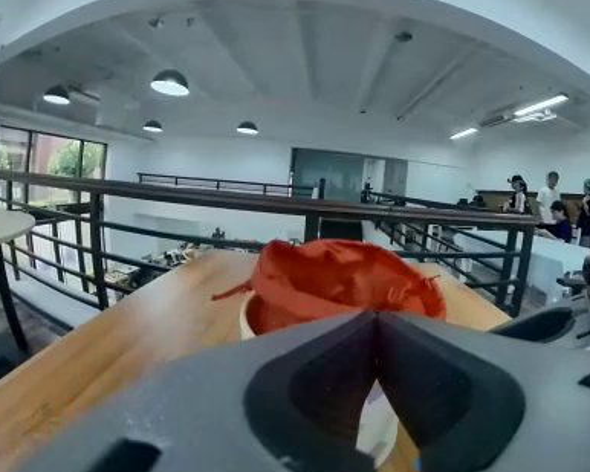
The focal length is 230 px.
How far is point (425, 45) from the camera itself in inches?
100.15

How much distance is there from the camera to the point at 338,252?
29.6 cm

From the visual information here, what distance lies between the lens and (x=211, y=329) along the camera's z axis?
0.518m

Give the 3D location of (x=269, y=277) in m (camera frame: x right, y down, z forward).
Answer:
(-0.023, 0.038, 0.222)

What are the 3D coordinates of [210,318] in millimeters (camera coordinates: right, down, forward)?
(-201, 191, 556)

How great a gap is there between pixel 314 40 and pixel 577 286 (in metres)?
4.774

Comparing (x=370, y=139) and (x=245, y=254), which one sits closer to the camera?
(x=245, y=254)

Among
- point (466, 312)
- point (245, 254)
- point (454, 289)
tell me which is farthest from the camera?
point (245, 254)

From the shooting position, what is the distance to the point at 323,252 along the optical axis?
289 mm

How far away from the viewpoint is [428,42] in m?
2.440

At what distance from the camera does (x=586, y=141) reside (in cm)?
189.5

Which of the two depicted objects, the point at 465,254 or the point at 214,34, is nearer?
the point at 465,254

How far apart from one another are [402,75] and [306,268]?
5157mm

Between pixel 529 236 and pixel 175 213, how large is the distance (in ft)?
28.020

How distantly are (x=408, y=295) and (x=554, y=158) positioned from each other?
240.47 inches

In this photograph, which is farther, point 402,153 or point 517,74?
point 402,153

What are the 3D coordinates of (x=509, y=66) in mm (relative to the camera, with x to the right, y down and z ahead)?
(3284, -2749, 2015)

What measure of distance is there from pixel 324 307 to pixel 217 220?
7739mm

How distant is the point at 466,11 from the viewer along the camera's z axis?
65.8cm

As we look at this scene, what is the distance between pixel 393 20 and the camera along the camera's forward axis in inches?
89.35

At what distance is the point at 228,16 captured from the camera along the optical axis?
9.391ft

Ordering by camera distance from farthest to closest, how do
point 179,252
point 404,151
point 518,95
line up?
point 179,252 → point 404,151 → point 518,95

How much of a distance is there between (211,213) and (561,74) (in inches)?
320.84
